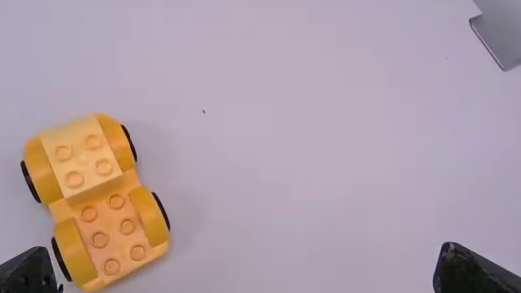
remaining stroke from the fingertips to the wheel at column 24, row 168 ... 111mm
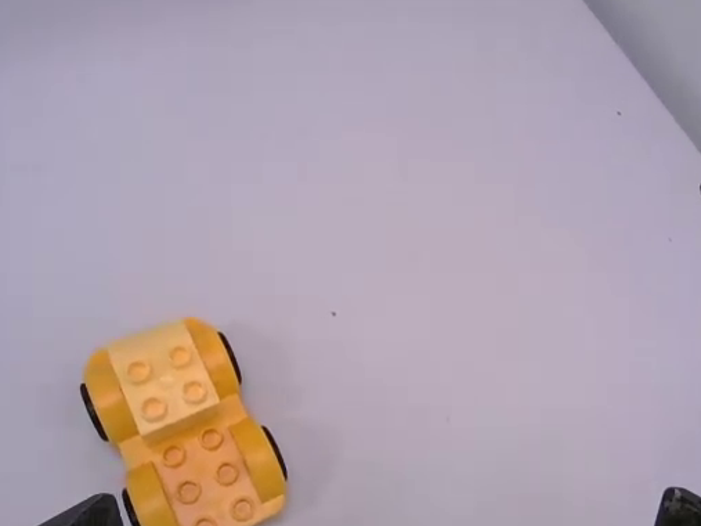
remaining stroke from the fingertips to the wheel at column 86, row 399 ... 110mm
